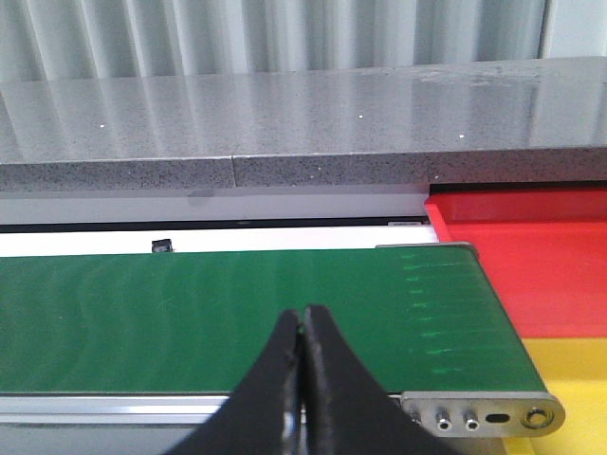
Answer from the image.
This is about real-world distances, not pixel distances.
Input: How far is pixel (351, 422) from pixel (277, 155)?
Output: They're about 46.2 centimetres apart.
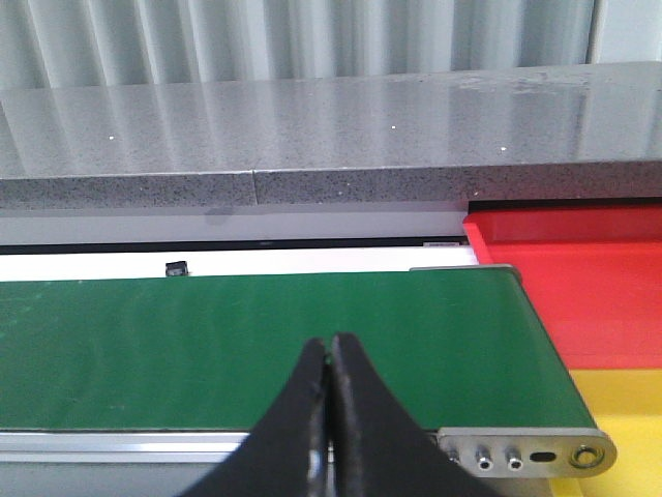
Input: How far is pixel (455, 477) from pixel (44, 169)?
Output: They're about 61.6 centimetres apart.
